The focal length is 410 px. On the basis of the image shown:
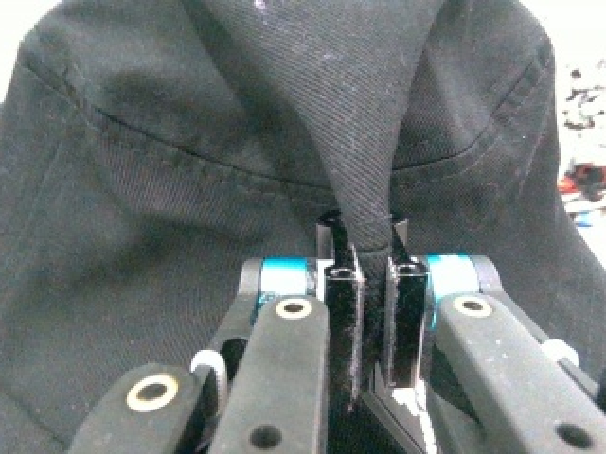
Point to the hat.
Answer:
(311, 150)

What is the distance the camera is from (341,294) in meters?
0.084

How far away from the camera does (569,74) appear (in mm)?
2680

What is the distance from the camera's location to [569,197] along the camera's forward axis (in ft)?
8.742

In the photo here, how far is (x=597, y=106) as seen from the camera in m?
2.551

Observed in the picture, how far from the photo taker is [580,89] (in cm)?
264.0

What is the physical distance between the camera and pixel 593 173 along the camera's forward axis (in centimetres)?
282.8

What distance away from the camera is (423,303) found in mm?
86

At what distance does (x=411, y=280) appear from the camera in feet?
0.277
